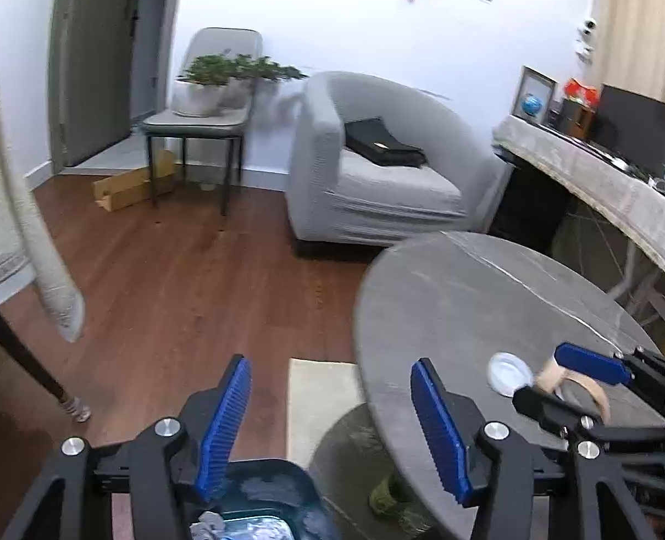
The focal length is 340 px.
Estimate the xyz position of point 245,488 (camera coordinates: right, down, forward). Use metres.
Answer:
(-0.136, 0.341, 0.435)

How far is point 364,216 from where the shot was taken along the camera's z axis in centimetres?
113.0

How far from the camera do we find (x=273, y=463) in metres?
0.376

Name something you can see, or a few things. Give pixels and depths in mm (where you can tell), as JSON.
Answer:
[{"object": "tan tape roll", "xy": [580, 385], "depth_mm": 245}, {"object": "round grey table", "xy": [442, 298], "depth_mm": 327}, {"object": "cardboard box", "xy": [129, 185], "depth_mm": 1423}, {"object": "rug", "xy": [321, 407], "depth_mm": 770}, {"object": "long counter", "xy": [624, 193]}, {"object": "white lid", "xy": [508, 373], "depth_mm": 244}]

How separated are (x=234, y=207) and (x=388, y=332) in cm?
137.8

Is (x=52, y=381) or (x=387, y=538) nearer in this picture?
(x=387, y=538)

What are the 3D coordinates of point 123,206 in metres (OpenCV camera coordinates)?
(-0.974, -0.303, 1.345)

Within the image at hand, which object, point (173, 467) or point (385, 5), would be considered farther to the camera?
point (385, 5)

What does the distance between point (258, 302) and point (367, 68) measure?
1.191 m

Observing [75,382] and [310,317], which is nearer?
[75,382]

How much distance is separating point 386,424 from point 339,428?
17.32 inches

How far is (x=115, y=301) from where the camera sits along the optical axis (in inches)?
35.32

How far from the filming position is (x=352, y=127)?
1350 millimetres

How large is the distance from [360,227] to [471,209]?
17.66 inches

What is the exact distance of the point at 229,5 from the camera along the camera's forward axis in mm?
1173

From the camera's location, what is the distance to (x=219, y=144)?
1589 millimetres

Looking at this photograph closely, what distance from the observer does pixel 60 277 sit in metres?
0.387

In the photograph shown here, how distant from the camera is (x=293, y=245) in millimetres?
1334
